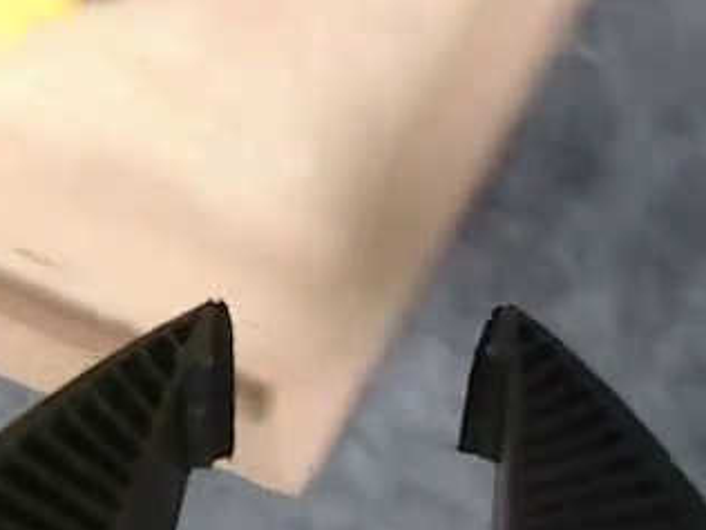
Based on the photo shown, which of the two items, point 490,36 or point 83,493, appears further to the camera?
point 490,36

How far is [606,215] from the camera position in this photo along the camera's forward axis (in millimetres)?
164

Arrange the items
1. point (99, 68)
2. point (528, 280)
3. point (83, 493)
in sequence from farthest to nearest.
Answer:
point (528, 280), point (99, 68), point (83, 493)

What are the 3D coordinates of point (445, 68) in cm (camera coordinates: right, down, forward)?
(1.4, -2.9, 14.8)

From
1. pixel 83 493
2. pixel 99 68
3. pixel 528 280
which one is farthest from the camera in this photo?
pixel 528 280

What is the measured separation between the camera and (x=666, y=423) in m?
0.180

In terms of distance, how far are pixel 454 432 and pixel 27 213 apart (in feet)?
0.260

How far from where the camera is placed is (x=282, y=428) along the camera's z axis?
16.6cm

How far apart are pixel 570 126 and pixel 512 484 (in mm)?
74

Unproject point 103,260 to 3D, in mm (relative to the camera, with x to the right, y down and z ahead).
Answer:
(-39, -1, 157)

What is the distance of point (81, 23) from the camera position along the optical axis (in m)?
0.143

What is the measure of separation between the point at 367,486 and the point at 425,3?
0.272ft

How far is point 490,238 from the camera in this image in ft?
0.538

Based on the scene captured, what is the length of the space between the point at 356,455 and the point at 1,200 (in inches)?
2.86

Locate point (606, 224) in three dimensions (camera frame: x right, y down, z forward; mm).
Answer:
(40, -7, 165)

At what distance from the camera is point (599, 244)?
166 mm

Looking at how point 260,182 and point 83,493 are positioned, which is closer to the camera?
point 83,493

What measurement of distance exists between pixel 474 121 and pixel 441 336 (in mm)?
38

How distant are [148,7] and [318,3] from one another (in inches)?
0.97

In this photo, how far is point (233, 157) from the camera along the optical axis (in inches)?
5.98

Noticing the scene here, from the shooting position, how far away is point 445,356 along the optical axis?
0.562 feet

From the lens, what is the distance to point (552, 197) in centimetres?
16.2
